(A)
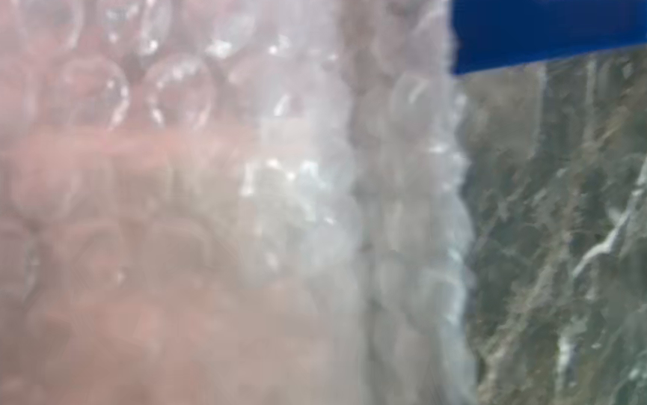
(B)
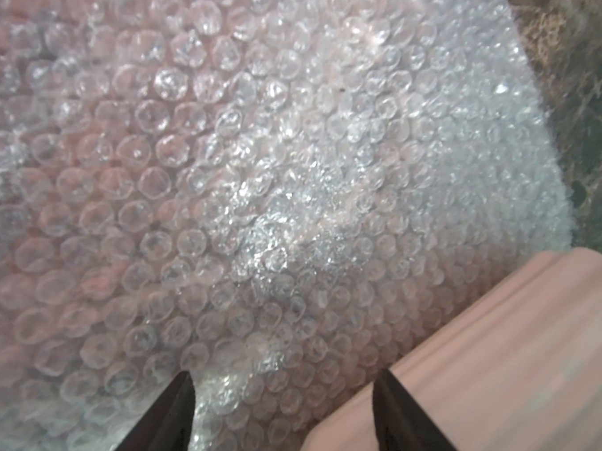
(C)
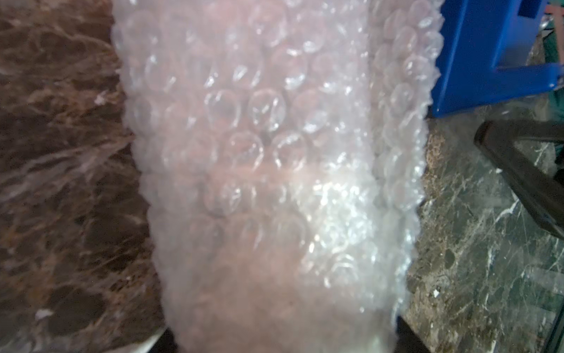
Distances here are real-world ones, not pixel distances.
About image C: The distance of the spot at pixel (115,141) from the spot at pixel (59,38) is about 36 mm.
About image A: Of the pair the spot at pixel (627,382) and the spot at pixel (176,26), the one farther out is the spot at pixel (627,382).
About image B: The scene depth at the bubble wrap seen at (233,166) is 102 mm.
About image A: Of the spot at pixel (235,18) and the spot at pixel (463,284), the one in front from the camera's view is the spot at pixel (235,18).
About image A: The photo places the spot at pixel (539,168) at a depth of 268 mm.
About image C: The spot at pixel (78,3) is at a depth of 81 mm.
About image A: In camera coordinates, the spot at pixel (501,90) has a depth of 238 mm.
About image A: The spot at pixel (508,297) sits 254 mm from the camera.
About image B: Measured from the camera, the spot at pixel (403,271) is 138 mm away.
